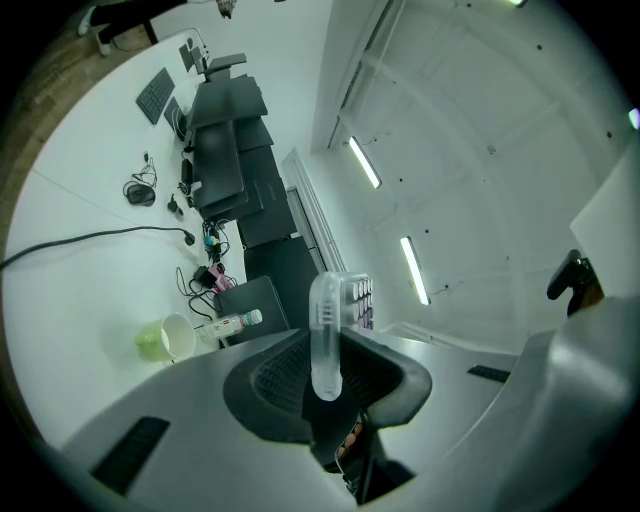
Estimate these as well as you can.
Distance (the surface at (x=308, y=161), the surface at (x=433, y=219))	11ft
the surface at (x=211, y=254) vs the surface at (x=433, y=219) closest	The surface at (x=211, y=254)
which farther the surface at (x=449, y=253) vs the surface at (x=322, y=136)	The surface at (x=322, y=136)
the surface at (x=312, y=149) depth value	13ft
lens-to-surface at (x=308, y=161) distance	12ft
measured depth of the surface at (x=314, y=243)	12ft
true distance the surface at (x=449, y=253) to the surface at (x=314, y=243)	9ft
